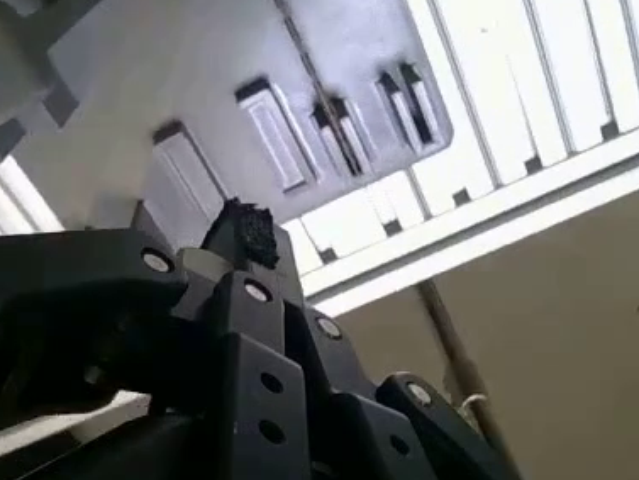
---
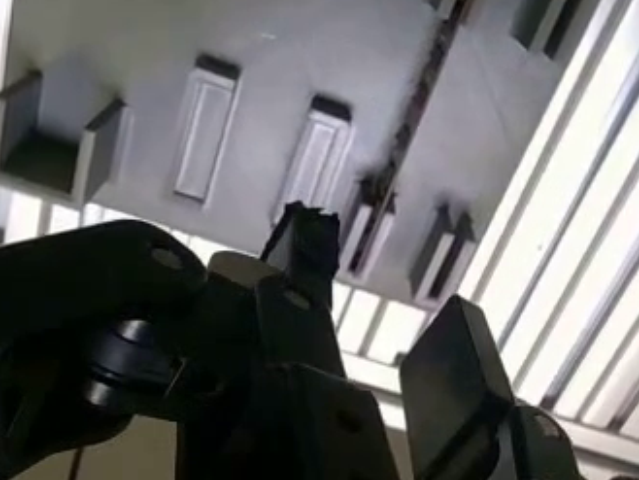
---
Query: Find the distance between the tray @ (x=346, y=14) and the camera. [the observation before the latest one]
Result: Around 315 millimeters
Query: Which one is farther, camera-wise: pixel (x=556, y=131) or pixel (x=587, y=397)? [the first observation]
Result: Pixel (x=587, y=397)
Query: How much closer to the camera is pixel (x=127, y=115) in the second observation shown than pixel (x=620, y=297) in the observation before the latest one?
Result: 1085 millimeters
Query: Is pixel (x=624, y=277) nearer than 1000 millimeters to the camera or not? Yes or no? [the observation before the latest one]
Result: No
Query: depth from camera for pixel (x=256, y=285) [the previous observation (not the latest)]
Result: Around 121 millimeters
